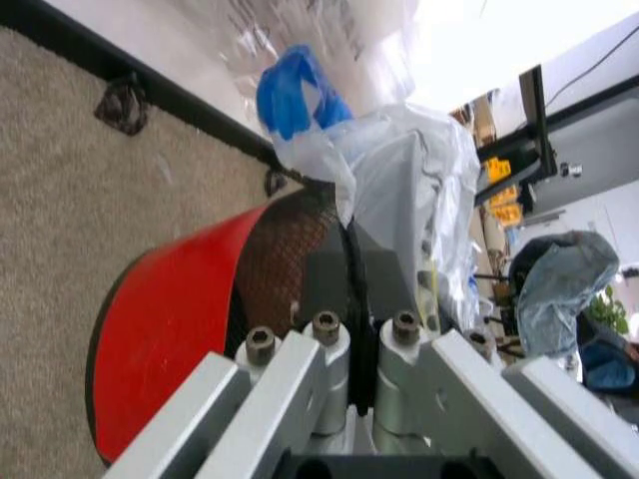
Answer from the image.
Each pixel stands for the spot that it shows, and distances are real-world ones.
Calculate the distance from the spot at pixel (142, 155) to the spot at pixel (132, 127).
3.1 cm
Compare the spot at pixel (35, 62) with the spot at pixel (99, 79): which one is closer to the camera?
the spot at pixel (35, 62)
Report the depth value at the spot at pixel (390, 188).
17.7 cm
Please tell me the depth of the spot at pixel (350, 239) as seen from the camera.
13.1 cm
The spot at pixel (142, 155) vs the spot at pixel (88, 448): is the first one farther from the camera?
yes
